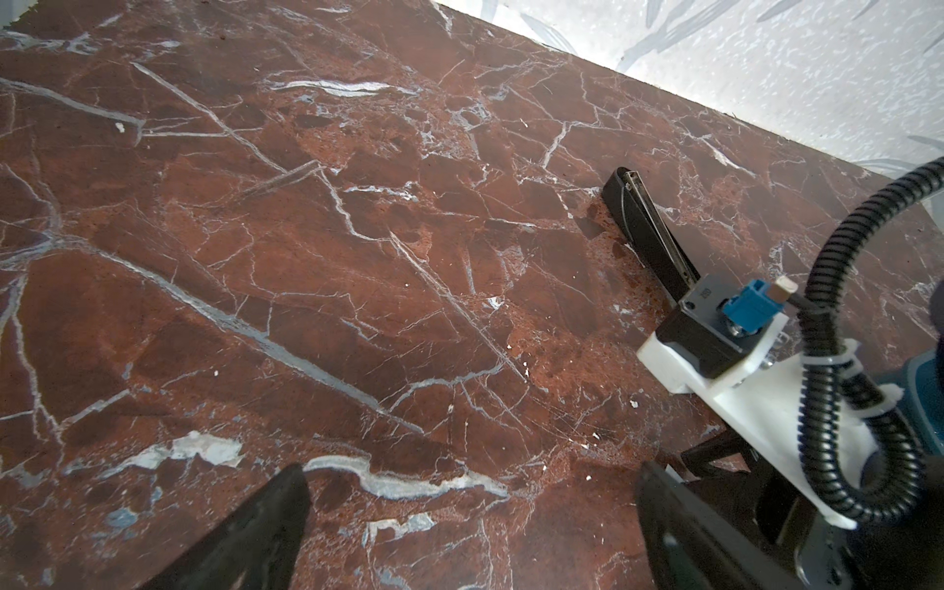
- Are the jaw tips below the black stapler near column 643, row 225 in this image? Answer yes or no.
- Yes
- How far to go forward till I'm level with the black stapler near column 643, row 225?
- Around 8.9 inches
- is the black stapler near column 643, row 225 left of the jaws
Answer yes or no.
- No
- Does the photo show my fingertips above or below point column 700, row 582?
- Above
